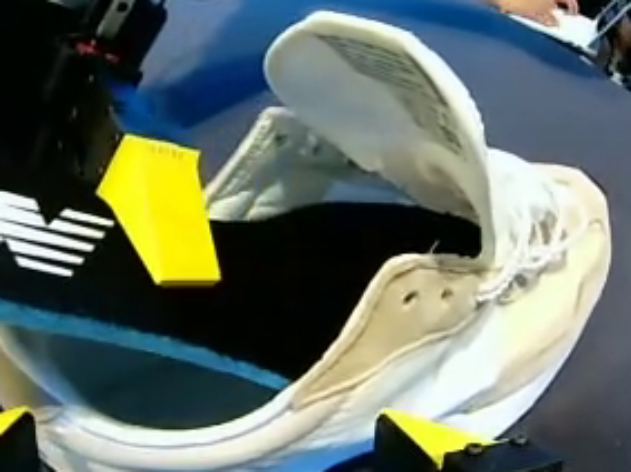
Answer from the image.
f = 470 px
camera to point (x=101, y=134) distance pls 0.121 metres
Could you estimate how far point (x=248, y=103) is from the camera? 0.399 metres
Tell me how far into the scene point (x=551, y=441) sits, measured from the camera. 0.186 metres
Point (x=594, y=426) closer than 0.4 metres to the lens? yes
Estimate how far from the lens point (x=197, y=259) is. 0.113 metres
